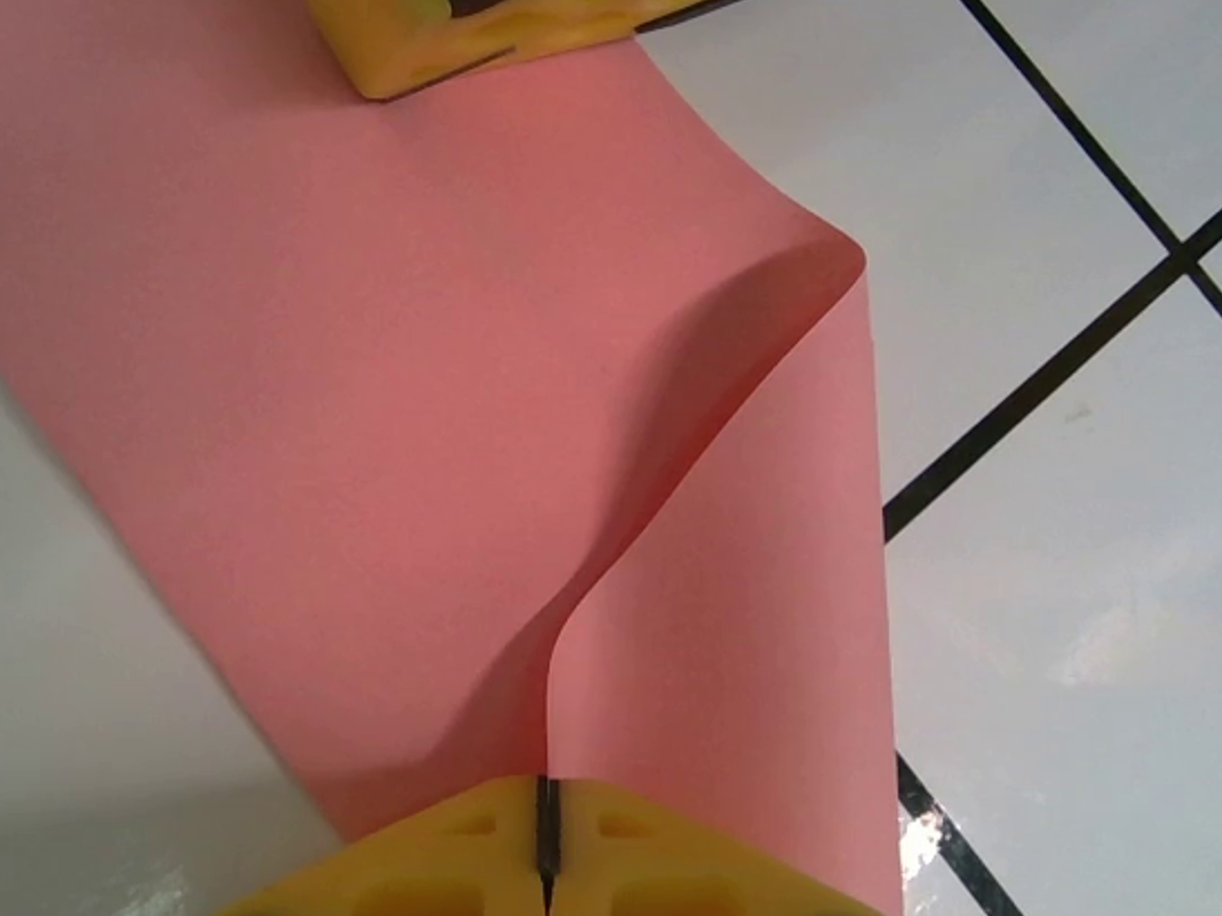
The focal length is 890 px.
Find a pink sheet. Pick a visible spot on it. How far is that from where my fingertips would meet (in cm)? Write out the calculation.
Where the fingertips would meet: at (549, 825), depth ≈ 9.4 cm
Pink sheet: at (459, 392), depth ≈ 10.8 cm
Ahead = object depth - fingertip depth = 10.8 - 9.4 = 1.4 cm
Right of the fingertips ≈ -1.1 cm
Down from the fingertips ≈ -4.8 cm
Distance = sqrt(ahead^2 + right^2 + down^2) = sqrt(1.4^2 + (-1.1)^2 + (-4.8)^2) = 5.1 cm
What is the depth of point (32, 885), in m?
0.085
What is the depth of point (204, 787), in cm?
9.0
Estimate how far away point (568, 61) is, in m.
0.124
